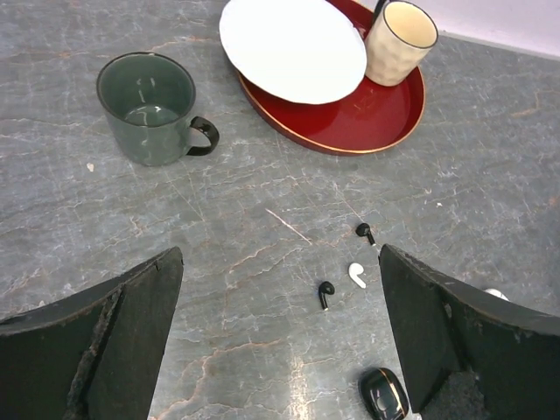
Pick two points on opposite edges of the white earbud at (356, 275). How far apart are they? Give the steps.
Real size ≈ 2.6 cm
Edge pixels: (355, 262), (357, 284)
Size in pixels = √((357 - 355)² + (284 - 262)²) = 22 px
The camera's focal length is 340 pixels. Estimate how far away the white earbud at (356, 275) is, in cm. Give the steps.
Distance from the camera = focal length × real size / size in pixels = 340 × 2.6 / 22 = 40.2 cm
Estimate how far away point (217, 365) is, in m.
0.338
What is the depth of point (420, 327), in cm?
10.6
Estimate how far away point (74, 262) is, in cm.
33.6
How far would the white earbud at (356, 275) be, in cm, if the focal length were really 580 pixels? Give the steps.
Distance from the camera = focal length × real size / size in pixels = 580 × 2.6 / 22 = 68.5 cm
